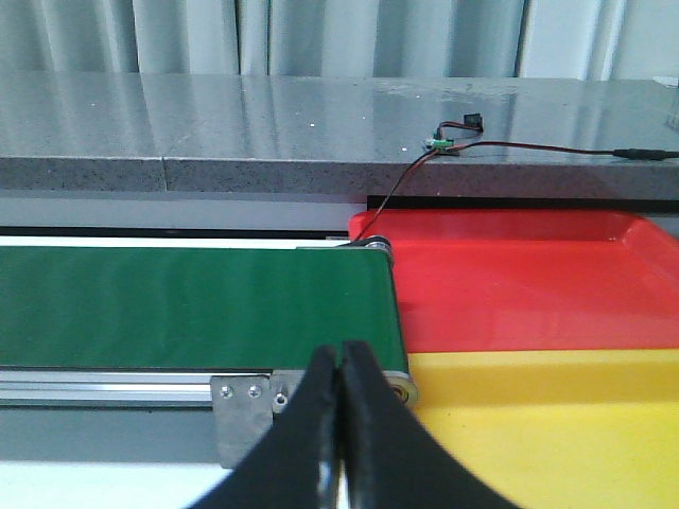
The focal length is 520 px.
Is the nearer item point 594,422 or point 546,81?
point 594,422

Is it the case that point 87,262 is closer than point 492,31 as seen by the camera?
Yes

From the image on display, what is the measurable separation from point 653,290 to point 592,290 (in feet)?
0.19

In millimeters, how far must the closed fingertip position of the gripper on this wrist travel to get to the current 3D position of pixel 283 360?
189

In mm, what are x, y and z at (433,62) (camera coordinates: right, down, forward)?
(209, -387, 1129)

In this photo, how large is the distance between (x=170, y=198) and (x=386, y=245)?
284mm

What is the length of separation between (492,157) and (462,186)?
0.157 ft

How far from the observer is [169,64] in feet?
3.77

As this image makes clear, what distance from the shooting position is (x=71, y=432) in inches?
13.47

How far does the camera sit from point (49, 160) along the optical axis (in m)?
0.56

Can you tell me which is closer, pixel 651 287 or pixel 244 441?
pixel 244 441

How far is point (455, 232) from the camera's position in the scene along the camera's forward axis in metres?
0.59

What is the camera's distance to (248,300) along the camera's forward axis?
14.02 inches

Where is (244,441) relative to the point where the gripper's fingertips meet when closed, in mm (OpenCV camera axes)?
(-57, 85, 193)

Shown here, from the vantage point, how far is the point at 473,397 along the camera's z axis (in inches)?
14.11

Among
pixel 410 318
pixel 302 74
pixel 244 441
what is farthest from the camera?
pixel 302 74

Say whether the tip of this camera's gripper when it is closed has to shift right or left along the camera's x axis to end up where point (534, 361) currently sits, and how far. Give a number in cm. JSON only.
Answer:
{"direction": "right", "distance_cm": 13.2}

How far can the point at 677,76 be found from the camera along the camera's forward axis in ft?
3.62

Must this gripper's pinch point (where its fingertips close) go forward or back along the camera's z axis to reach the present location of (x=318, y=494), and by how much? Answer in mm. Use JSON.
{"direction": "back", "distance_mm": 54}

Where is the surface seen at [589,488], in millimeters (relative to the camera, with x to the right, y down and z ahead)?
(144, 141, 301)

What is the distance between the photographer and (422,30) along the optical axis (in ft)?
3.63

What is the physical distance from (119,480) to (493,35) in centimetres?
108.0

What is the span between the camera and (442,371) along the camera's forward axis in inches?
14.00

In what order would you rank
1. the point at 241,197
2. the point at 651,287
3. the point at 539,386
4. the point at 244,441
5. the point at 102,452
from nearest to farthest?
the point at 244,441
the point at 102,452
the point at 539,386
the point at 651,287
the point at 241,197

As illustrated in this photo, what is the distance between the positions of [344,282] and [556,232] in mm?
323

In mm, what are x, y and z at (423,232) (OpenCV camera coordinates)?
(99, -11, 590)

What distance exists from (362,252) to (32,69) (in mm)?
1114
